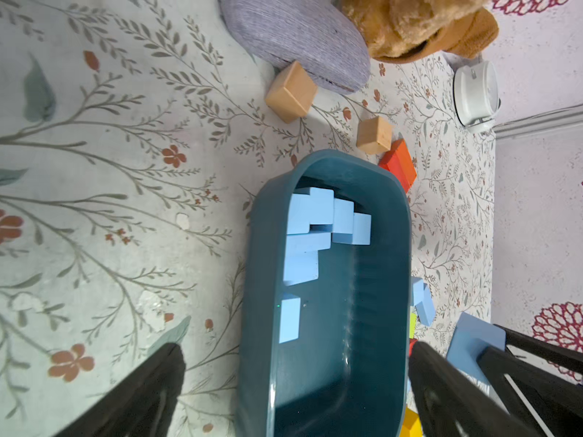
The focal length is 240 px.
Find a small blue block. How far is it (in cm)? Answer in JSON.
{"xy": [358, 239], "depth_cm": 24.1}
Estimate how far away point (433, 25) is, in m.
0.209
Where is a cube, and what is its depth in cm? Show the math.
Pixel: (293, 91)
Endpoints: (275, 111), (309, 77)
Size in the image = √((309 - 275)² + (111 - 77)²) = 48 px
True size ≈ 3.9 cm
Distance = focal length · true size / size in the image = 240 · 3.9 / 48 = 19.5 cm
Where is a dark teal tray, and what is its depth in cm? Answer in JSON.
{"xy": [322, 384], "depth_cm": 24.4}
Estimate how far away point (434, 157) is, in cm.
43.3
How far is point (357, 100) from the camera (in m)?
0.295
